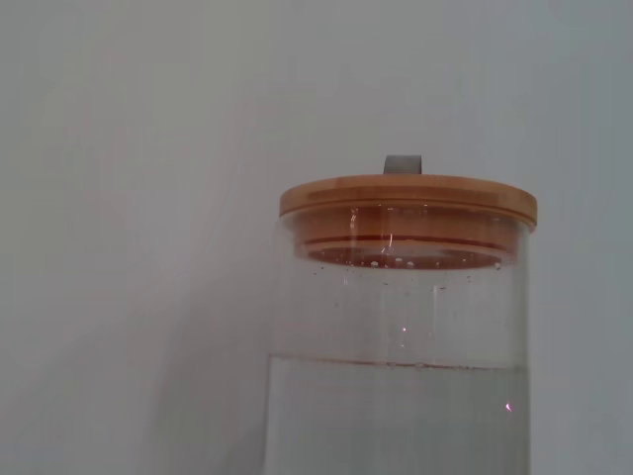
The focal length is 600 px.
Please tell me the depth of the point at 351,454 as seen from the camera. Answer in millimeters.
280 mm
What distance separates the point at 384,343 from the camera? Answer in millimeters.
287 mm
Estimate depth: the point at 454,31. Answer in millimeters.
504 mm
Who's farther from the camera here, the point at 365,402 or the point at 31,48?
the point at 31,48
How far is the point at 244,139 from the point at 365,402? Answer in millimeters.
237 mm
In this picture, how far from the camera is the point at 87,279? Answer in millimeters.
406 mm
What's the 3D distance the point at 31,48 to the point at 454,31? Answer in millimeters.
328 mm
